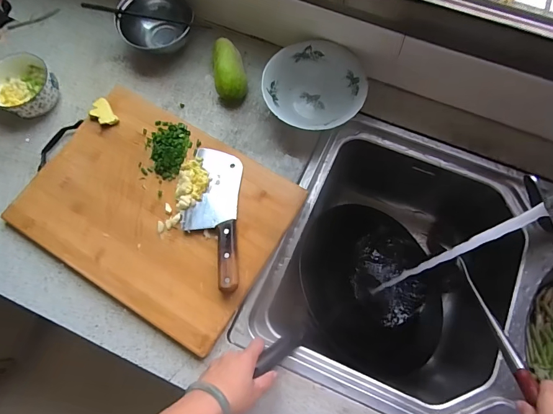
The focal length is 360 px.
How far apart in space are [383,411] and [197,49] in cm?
67.2

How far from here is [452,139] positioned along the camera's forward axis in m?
0.587

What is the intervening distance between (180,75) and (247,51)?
0.134 metres

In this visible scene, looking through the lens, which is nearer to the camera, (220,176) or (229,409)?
(229,409)

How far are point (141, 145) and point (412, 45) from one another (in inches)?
18.53

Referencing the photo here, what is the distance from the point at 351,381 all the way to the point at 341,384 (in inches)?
0.62

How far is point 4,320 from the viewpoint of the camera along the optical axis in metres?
1.152

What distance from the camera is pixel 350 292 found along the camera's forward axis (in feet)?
2.356

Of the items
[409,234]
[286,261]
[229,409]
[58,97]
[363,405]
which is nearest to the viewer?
[229,409]

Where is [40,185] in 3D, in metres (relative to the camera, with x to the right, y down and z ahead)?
(-0.379, -0.035, 0.604)

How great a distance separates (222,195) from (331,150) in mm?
207

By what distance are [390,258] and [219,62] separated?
50.3 cm

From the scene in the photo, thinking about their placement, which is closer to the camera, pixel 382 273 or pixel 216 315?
pixel 216 315

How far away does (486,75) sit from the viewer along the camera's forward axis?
55.2 cm

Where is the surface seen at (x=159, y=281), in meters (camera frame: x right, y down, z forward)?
(-0.173, 0.110, 0.546)

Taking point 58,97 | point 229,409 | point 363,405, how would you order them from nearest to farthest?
point 229,409
point 363,405
point 58,97

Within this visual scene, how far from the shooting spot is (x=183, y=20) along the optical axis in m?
0.675

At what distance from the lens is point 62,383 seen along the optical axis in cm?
132.2

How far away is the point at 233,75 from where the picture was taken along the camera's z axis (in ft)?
1.990

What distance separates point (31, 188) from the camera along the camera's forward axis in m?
0.607

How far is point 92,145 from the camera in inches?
24.59

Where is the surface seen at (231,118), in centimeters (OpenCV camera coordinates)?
(-7.9, -15.7, 64.2)

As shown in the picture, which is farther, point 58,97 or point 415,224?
point 415,224
